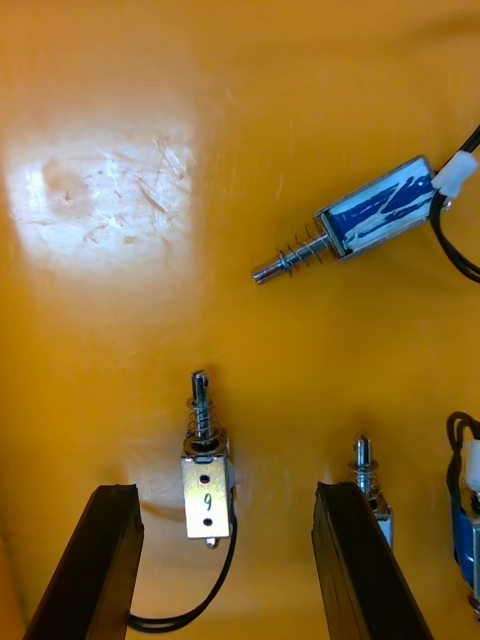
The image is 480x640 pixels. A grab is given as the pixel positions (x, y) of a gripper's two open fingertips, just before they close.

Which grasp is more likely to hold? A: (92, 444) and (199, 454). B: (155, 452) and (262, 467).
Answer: B

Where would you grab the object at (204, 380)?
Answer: [[153, 445], [263, 440]]

